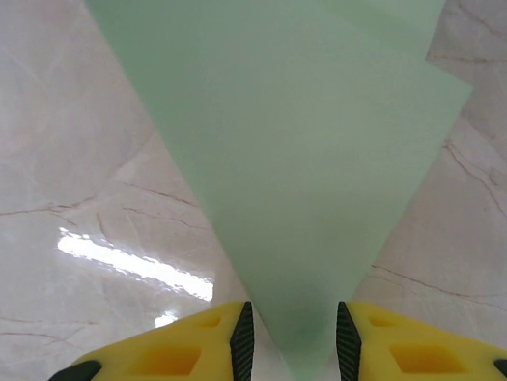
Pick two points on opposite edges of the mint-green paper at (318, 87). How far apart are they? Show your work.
Actual size ≈ 8.4 cm
Edge pixels: (178, 165), (436, 22)
Apparent size = √((436 − 178)² + (165 − 22)²) = 295 px
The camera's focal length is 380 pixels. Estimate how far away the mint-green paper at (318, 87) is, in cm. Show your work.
Distance from the camera = focal length × actual size / apparent size = 380 × 8.4 / 295 = 10.8 cm
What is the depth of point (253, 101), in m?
0.109
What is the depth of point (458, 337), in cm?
7.0
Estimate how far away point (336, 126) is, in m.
0.108
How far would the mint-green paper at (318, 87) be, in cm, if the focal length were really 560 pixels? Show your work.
Distance from the camera = focal length × actual size / apparent size = 560 × 8.4 / 295 = 15.9 cm
